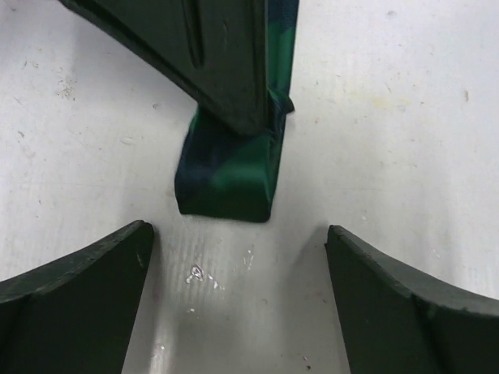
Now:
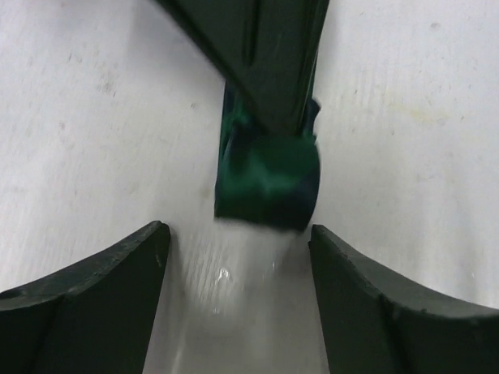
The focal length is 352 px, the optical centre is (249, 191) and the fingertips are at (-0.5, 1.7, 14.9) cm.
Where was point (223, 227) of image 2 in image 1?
[192, 226]
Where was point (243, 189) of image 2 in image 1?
[206, 188]
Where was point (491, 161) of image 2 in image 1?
[450, 144]
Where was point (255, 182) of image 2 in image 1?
[219, 181]
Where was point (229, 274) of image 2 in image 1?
[202, 271]
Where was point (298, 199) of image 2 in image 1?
[263, 194]
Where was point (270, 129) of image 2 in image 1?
[233, 126]
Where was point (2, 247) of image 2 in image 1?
out of view
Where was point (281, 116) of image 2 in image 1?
[244, 111]
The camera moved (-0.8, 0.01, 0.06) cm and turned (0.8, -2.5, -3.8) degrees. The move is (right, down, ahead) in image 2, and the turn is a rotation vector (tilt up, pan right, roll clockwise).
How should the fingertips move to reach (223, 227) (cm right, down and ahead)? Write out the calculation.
Same point in image 1: (192, 226)
Lens distortion: small
With the camera's turn undone = (192, 226) rotated by (-0.8, 2.5, 3.8) degrees = (205, 227)
Shift in x = 205 - 223 = -18 px
Pixels from centre = 205 - 249 = -44 px
Depth = (focal length * move right - pixels from centre * move ahead) / shift = (352 * (-0.8) - (-44) * 0.06) / (-18) = (-281.6 - (-2.64)) / (-18) = -278.96 / (-18) = 15.5 cm
Right of the camera = (x - centre x) * depth / focal length = (223 - 249) * 15.5 / 352 = -1.1 cm
Down from the camera = (y - centre y) * depth / focal length = (227 - 191) * 15.5 / 352 = 1.6 cm
Offset = (right, down, depth) - fingertips = (-1.1, 1.6, 15.5) - (-0.5, 1.7, 14.9) = (-0.6, -0.1, 0.6) cm
Is that point where the fingertips would close? yes
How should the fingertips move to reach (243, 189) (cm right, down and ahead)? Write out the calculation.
Same point in image 1: (206, 188)
Lens distortion: small
With the camera's turn undone = (206, 188) rotated by (-0.8, 2.5, 3.8) degrees = (222, 191)
Shift in x = 222 - 243 = -21 px
Pixels from centre = 222 - 249 = -27 px
Depth = (focal length * move right - pixels from centre * move ahead) / shift = (352 * (-0.8) - (-27) * 0.06) / (-21) = (-281.6 - (-1.62)) / (-21) = -279.98 / (-21) = 13.3 cm
Right of the camera = (x - centre x) * depth / focal length = (243 - 249) * 13.3 / 352 = -0.2 cm
Down from the camera = (y - centre y) * depth / focal length = (189 - 191) * 13.3 / 352 = -0.1 cm
Offset = (right, down, depth) - fingertips = (-0.2, -0.1, 13.3) - (-0.5, 1.7, 14.9) = (0.3, -1.8, -1.6) cm
Is that point where the fingertips would close? no
